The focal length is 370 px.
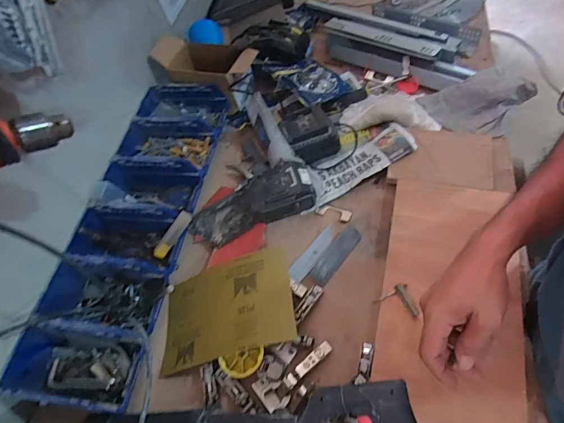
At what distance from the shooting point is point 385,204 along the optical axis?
62.8 centimetres

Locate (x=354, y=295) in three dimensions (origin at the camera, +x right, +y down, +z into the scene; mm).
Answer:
(116, 132, 566)

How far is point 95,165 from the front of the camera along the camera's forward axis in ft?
2.177

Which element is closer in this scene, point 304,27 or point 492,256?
point 492,256

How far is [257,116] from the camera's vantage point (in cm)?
73.9

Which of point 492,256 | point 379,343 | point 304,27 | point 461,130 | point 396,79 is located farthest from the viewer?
point 304,27

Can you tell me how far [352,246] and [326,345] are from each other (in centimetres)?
16.3

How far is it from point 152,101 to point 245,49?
0.729ft

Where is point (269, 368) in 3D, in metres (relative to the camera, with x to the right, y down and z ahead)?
(-0.016, 0.222, 0.520)

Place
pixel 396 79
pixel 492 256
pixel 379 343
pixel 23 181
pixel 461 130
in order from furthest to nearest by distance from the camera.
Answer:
pixel 396 79, pixel 461 130, pixel 23 181, pixel 379 343, pixel 492 256

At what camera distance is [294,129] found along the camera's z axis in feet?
2.221

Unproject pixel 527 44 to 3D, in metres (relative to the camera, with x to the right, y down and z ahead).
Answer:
(1.253, -0.850, 1.762)

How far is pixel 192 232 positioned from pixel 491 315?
0.498 m

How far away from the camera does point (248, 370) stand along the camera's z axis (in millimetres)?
499

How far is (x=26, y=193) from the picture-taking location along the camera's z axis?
0.563 metres

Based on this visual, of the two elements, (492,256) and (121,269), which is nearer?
(492,256)

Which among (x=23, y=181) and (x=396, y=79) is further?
(x=396, y=79)

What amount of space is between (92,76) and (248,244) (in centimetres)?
39.9

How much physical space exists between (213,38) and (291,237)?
0.582 m

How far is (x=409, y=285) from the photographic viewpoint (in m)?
0.517

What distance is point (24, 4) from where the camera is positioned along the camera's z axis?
0.383 meters

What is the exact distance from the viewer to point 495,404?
1.399ft

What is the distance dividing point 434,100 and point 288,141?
0.312 meters
